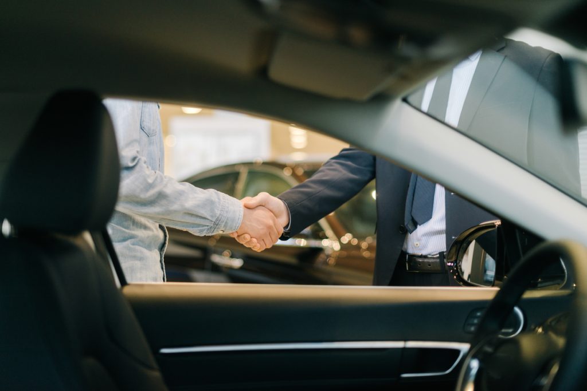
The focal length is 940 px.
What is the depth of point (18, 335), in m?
1.812
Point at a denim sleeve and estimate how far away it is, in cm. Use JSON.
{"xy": [163, 187], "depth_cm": 219.1}
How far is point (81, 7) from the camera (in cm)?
168.0
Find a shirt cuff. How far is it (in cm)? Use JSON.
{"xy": [227, 216], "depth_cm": 223.5}
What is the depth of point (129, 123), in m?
2.146
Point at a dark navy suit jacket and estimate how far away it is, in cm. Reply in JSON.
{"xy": [477, 119], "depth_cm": 202.6}
